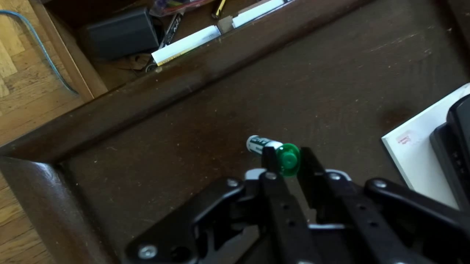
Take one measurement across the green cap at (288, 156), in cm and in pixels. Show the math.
Actual size ≈ 2.0 cm
Opposite edges: (285, 143), (293, 175)
Apparent size = √((293 - 285)² + (175 - 143)²) = 33 px
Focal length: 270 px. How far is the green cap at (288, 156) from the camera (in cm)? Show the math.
Depth = focal length · actual size / apparent size = 270 · 2.0 / 33 = 16.4 cm
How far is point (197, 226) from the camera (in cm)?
9.3
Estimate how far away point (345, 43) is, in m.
0.29
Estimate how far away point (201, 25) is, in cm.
37.9
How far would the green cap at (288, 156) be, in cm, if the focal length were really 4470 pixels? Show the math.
Depth = focal length · actual size / apparent size = 4470 · 2.0 / 33 = 270.9 cm
